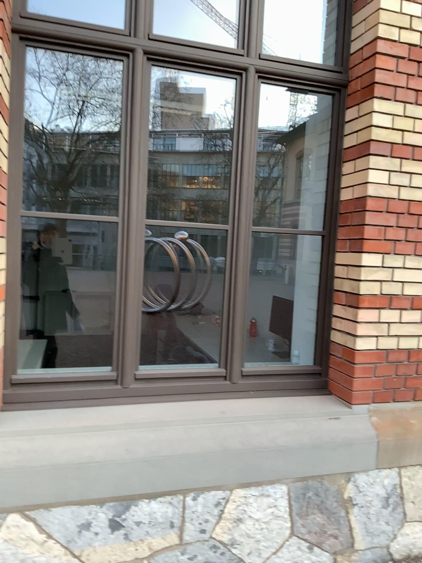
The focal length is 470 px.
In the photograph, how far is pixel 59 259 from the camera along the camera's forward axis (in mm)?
4570

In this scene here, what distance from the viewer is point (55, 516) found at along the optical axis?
1.94 metres

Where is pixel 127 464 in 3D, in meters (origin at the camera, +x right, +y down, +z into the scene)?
(-0.35, 0.81, 2.00)

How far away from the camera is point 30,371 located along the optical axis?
7.40 ft

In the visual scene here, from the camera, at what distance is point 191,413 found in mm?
2176

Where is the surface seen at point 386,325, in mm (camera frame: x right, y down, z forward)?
(922, 262, 2439)

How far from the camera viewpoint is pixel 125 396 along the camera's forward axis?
2277 millimetres

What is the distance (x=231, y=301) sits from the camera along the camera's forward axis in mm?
2416

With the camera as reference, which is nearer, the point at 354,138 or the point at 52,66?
the point at 354,138

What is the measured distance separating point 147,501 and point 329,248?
155 cm

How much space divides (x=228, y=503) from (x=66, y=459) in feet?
2.56

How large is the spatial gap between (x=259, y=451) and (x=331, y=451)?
1.28ft

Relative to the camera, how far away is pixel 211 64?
7.60 ft

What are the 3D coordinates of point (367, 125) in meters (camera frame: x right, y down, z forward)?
(0.80, -0.77, 2.38)

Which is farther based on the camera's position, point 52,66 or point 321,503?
point 52,66

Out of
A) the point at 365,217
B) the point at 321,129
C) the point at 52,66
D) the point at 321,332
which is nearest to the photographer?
the point at 365,217

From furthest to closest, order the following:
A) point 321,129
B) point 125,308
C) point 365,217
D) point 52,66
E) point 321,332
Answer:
point 52,66
point 321,129
point 321,332
point 365,217
point 125,308

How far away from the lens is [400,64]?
7.70 feet

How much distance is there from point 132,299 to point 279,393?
937 mm

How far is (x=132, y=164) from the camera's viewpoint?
2.22 m

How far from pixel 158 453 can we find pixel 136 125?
1503 millimetres

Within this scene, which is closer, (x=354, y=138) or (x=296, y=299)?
(x=354, y=138)

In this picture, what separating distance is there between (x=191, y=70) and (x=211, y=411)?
1683 millimetres
